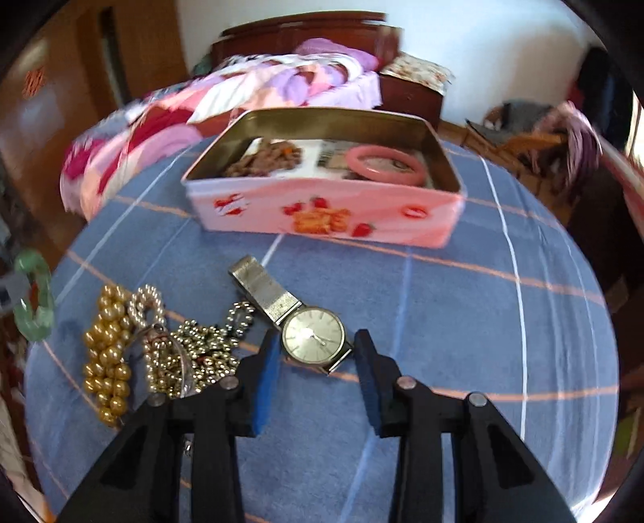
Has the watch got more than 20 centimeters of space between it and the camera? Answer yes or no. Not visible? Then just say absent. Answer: No
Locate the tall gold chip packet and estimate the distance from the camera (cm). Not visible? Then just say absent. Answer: absent
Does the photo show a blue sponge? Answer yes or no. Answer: No
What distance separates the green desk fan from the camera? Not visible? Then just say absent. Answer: absent
